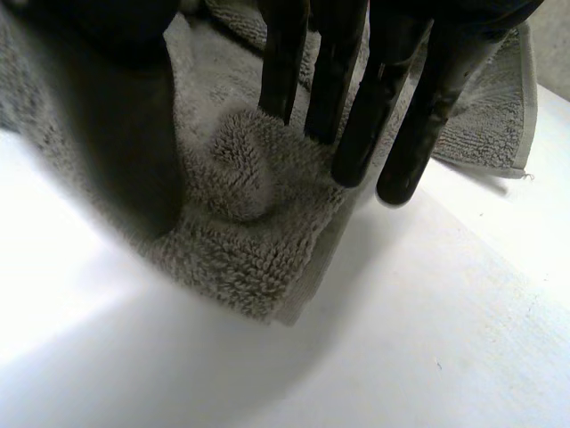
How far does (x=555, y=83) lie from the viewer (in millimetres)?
580

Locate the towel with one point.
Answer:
[241, 251]
